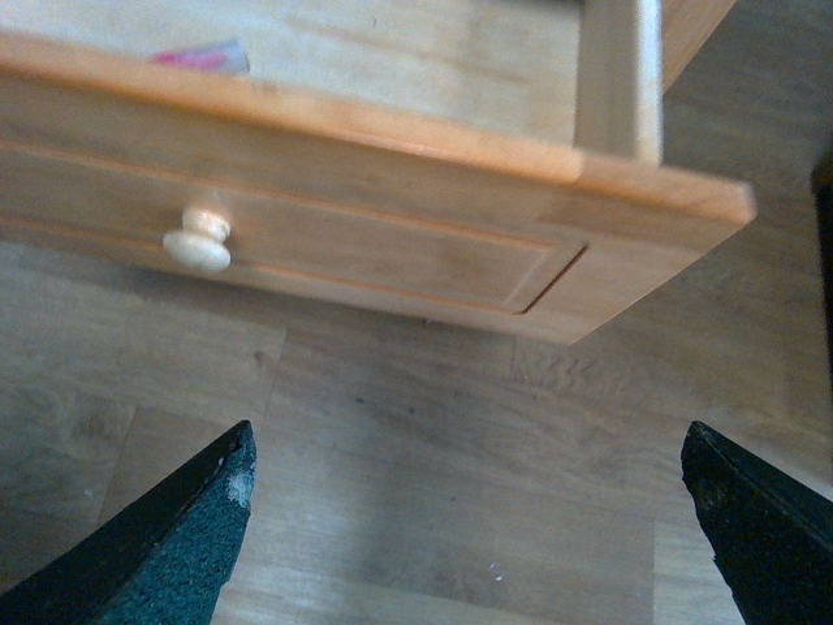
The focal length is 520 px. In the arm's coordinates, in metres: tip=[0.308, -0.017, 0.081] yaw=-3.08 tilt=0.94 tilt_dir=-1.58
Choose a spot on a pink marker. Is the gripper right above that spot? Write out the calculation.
Pink marker: pixel (197, 56)
Going straight down, the gripper lands at: (374, 523)
Offset right in the picture ≈ -0.115 m
Offset up in the picture ≈ 0.213 m
Picture right, in the arm's axes = (cos(yaw), sin(yaw)) = (cos(-3.08), sin(-3.08)) = (-0.998, -0.062)
Picture up, in the arm's axes = (-sin(yaw), cos(yaw)) = (0.062, -0.998)
Move = offset right × picture right + offset up × picture up = -0.115 × (-0.998, -0.062) + 0.213 × (0.062, -0.998) = (0.128, -0.205) m
Goal = tip + move = (0.308, -0.017) + (0.128, -0.205) = (0.436, -0.222) m
Length of the move = √(0.128² + (-0.205)²) = 0.242 m
Lined up (within 0.02 m)? 0.242 ≥ 0.02, so no
